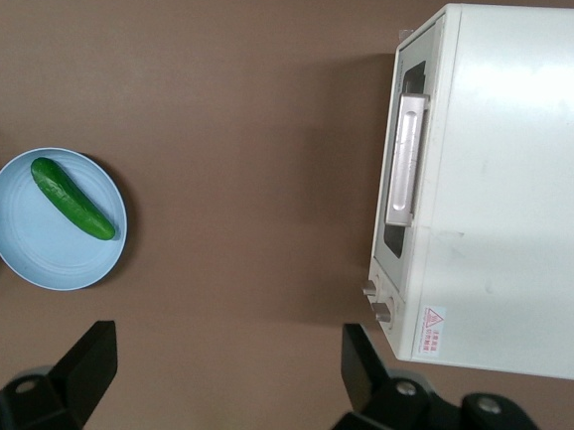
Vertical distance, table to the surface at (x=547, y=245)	208 millimeters.
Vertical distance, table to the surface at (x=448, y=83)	207 millimeters.
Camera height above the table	584 millimeters.
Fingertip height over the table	438 millimeters.
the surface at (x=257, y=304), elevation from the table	0 millimeters.
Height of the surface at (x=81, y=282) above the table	19 millimeters.
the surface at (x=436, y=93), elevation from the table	206 millimeters.
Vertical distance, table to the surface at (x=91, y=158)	0 millimeters.
